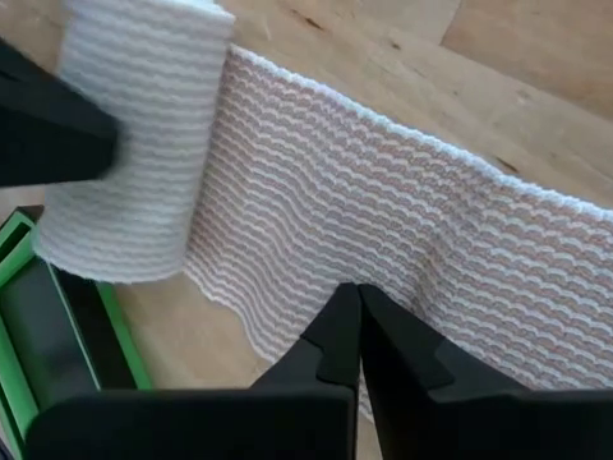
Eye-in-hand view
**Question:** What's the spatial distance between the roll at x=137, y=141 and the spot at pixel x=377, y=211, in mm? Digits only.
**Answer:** 58

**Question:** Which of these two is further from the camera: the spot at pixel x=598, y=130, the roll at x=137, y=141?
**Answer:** roll at x=137, y=141

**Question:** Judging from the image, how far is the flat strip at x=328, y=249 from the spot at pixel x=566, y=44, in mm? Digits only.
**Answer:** 57

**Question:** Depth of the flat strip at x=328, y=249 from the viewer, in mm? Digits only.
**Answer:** 92

